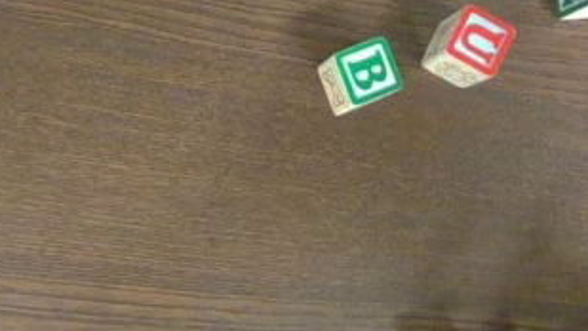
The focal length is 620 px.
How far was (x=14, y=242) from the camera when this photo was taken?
31.2 cm

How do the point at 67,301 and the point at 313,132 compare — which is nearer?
the point at 67,301

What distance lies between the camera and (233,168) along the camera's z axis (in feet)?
1.126

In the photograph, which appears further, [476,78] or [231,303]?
[476,78]

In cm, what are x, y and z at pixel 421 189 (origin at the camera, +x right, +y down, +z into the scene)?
(7.0, 1.4, 36.8)

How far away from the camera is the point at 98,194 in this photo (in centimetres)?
32.4

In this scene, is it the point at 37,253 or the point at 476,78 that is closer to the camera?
the point at 37,253

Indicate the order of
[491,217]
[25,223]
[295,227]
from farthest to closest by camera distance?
[491,217] > [295,227] > [25,223]

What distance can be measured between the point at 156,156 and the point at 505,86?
20.5 centimetres

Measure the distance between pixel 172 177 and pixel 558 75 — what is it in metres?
0.234

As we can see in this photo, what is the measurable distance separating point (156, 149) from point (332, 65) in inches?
4.08

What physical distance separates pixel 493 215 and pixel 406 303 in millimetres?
72

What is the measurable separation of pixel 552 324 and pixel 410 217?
103mm

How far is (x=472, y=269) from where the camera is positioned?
371 millimetres

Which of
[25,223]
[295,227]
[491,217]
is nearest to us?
[25,223]

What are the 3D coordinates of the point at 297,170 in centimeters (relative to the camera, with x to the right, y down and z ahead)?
(0.1, 0.3, 35.2)

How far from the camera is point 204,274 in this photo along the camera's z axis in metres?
0.334

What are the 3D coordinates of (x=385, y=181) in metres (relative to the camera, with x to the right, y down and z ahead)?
(0.050, 0.010, 0.363)

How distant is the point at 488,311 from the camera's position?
371mm

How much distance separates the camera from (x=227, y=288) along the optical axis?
33.7 cm

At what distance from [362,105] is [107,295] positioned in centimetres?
17.0

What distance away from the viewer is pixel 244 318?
0.338 metres

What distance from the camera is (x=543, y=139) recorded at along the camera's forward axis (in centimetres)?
38.7
